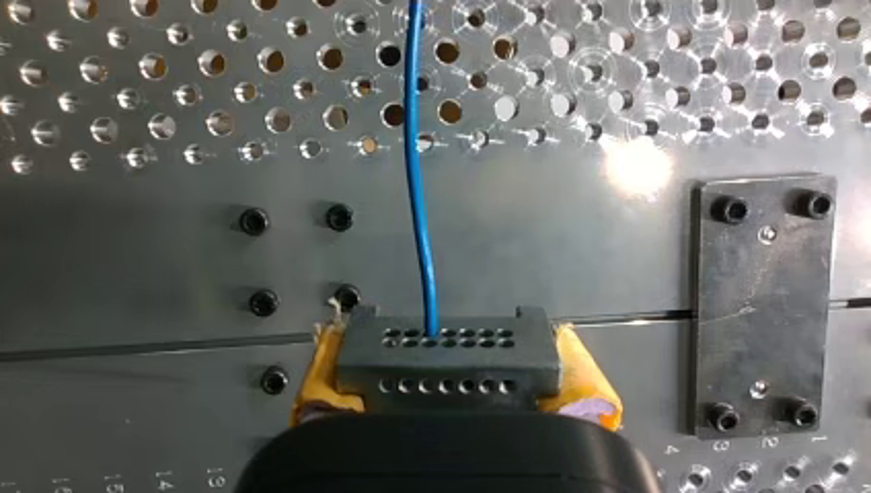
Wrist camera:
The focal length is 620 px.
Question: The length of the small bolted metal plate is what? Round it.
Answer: 10 cm.

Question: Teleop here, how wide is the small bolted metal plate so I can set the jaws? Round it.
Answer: 5 cm.

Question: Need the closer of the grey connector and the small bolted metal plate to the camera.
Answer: The grey connector.

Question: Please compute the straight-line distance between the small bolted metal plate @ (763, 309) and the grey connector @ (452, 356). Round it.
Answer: 17 cm.

